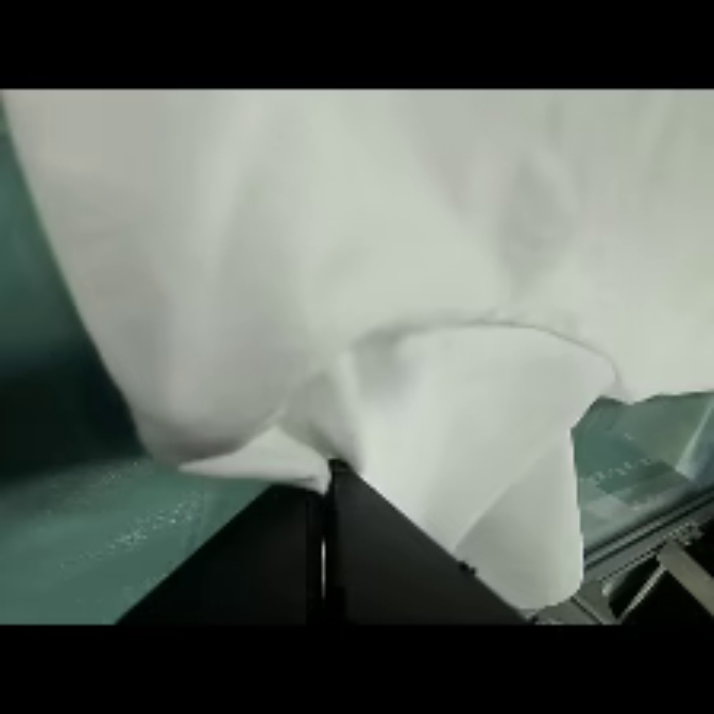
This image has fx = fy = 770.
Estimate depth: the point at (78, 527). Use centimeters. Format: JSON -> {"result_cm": 15.3}
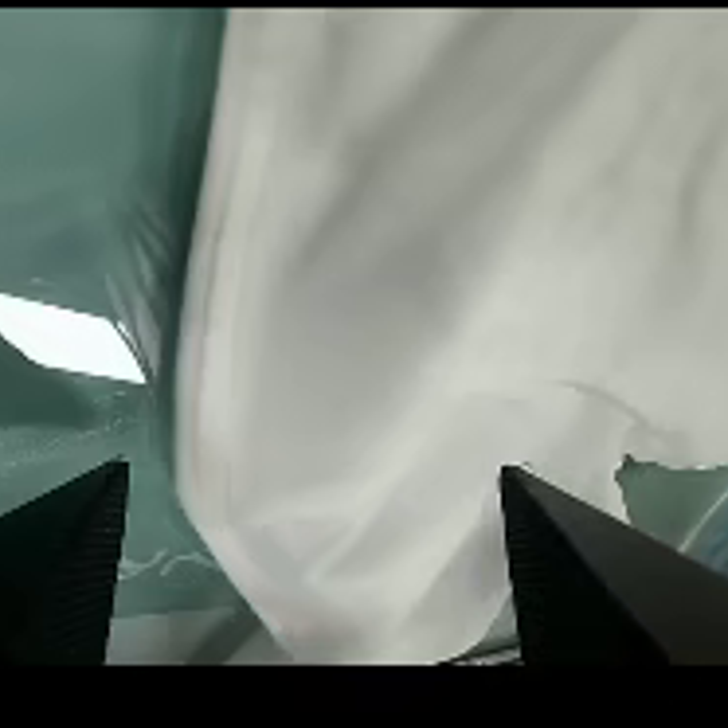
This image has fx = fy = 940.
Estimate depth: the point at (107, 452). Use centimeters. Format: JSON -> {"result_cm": 18.6}
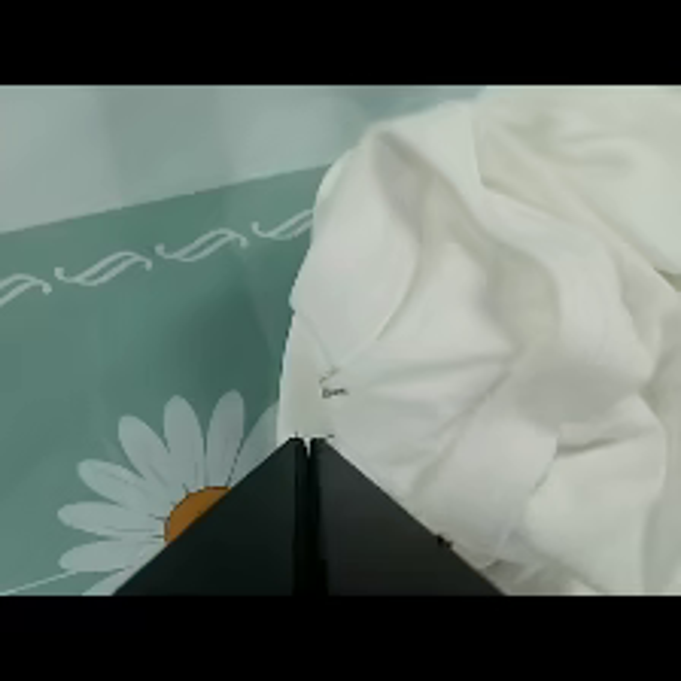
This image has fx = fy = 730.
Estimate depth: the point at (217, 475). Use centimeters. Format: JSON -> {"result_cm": 29.1}
